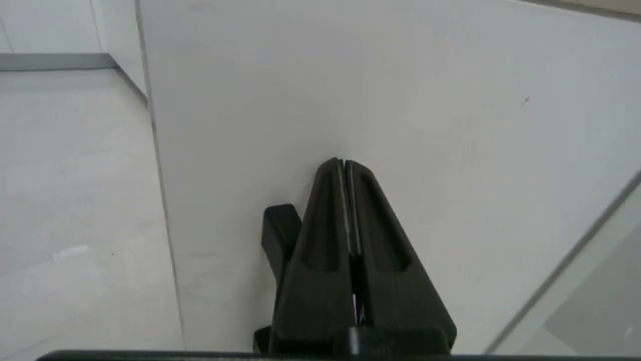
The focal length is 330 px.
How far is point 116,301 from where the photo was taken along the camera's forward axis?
0.824 metres

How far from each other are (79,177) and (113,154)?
0.607ft

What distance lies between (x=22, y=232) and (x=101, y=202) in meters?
0.220

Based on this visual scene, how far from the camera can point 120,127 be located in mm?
1492

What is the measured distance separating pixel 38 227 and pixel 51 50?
939 millimetres

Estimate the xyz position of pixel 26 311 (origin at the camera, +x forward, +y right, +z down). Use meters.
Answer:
(0.768, -0.696, 0.305)

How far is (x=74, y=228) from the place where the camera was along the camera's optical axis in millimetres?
1001

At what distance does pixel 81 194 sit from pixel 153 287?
1.721 feet

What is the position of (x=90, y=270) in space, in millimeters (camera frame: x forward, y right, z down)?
(888, -630, 241)

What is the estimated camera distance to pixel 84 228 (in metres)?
1.008

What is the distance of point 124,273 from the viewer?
895mm

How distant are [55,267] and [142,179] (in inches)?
17.67

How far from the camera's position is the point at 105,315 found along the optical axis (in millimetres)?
788

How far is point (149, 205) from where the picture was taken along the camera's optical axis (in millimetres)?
1145

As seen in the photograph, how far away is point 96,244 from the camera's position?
3.161 feet

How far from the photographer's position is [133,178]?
1239mm

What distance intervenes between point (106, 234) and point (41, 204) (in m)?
0.276

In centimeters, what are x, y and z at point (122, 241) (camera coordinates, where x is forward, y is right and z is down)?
(98.9, -60.2, 18.0)
